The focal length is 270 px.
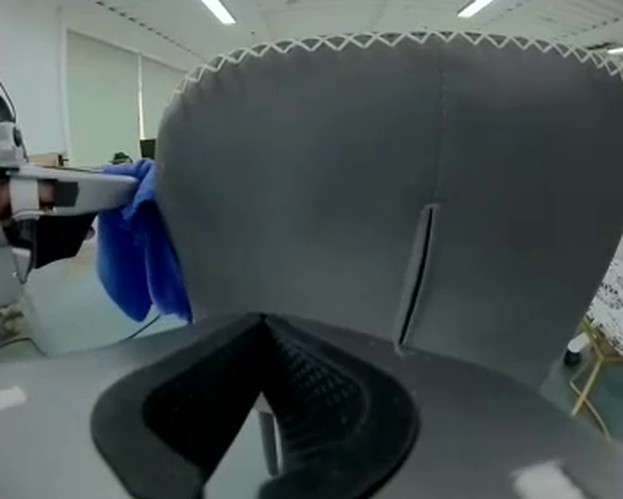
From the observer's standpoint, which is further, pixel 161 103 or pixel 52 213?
pixel 161 103

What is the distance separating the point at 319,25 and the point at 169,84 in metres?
3.069

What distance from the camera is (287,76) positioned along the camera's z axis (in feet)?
0.341

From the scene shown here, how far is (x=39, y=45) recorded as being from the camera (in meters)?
1.373

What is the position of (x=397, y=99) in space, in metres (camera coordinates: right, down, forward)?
(0.040, -0.064, 0.106)

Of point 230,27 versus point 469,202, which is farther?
point 230,27

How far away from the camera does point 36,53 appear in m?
1.382

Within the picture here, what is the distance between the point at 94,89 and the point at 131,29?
3.924ft

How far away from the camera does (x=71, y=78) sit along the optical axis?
199.4 cm

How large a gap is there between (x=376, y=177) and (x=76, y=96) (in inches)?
155.87

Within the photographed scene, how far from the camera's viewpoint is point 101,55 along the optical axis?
91.36 inches

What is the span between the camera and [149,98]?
359.9cm

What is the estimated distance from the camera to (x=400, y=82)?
10.1cm

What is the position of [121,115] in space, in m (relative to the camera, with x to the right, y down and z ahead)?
(-2.859, -1.930, 3.063)

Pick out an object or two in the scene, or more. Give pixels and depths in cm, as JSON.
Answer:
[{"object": "chair", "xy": [402, 200], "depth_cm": 13.7}]

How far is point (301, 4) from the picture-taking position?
2697 mm

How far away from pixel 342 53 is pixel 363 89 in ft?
0.060

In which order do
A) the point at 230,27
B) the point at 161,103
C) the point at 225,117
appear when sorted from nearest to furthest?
the point at 225,117 < the point at 230,27 < the point at 161,103
